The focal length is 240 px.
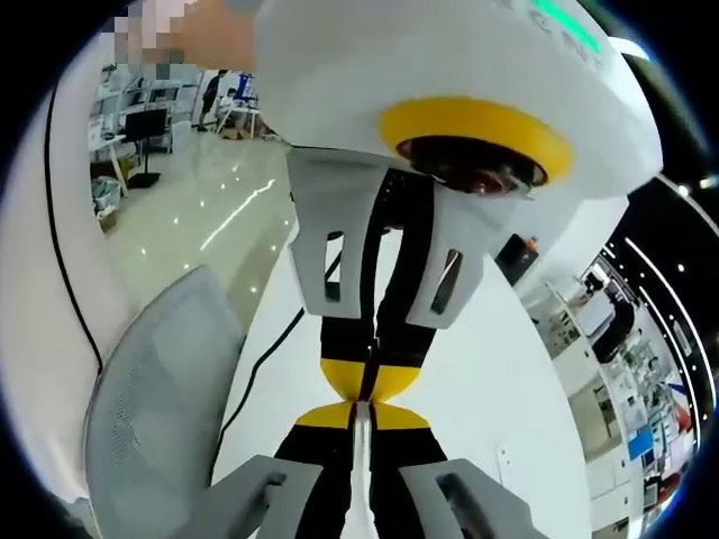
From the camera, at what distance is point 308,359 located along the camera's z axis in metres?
0.421

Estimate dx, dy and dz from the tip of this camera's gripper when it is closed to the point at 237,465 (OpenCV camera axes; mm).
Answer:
(-185, 194, 108)

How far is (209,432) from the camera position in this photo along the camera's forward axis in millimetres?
261

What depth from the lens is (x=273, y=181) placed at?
350.9cm

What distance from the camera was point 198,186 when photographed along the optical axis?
2656 mm

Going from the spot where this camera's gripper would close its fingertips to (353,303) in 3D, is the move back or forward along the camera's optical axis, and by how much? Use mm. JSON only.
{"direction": "back", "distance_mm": 31}

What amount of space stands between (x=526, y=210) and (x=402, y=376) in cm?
343.1

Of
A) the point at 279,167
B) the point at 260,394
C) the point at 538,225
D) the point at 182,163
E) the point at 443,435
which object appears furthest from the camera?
the point at 279,167

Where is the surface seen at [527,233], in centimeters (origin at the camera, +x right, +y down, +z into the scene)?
(210.8, -72.3, 239.5)

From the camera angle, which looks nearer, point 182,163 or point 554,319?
point 554,319

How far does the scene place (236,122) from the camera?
381.2 cm

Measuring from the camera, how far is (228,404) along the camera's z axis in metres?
0.297

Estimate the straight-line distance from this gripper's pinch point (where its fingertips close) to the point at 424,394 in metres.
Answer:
0.394

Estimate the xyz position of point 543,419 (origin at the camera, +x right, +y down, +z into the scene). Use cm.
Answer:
(60.2, 42.5, 52.0)

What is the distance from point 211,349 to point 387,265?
1.897ft

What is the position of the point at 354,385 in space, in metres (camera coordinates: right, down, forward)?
(-0.003, 0.047, 0.110)

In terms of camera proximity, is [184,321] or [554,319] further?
[554,319]

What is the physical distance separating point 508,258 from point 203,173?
466.1cm

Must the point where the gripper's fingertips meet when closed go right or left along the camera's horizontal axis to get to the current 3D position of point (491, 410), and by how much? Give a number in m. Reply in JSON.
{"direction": "right", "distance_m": 0.326}

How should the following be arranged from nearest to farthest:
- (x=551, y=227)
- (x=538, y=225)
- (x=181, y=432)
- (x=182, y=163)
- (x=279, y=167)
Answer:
(x=181, y=432) < (x=551, y=227) < (x=538, y=225) < (x=182, y=163) < (x=279, y=167)

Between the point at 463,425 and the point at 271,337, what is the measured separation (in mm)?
449

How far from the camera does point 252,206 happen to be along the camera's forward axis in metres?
2.807

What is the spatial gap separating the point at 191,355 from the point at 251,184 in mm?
3732

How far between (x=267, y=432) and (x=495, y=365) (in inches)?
25.66

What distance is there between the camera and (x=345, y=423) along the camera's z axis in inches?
3.33

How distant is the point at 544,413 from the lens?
0.541m
